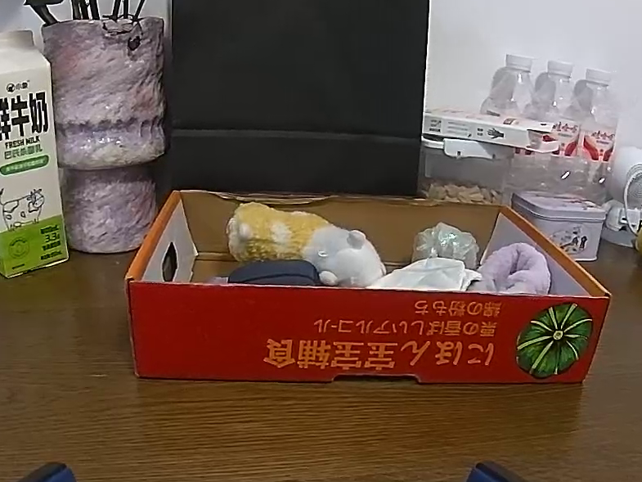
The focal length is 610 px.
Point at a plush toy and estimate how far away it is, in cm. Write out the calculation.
Position in the image: (345, 257)
Endpoints: (228, 225), (383, 266)
Apparent span = √((383 − 228)² + (266 − 225)²) = 160 px
Actual span ≈ 13.3 cm
Distance from the camera = focal length × actual span / apparent span = 610 × 13.3 / 160 = 50.7 cm
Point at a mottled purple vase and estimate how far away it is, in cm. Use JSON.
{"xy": [109, 98], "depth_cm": 53.4}
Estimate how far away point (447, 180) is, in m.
0.634
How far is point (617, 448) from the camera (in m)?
0.338
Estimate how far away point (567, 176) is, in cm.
69.5
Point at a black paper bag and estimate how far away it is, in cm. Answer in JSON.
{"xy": [295, 79], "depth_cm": 56.1}
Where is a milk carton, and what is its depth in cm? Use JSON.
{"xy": [9, 79], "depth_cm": 48.4}
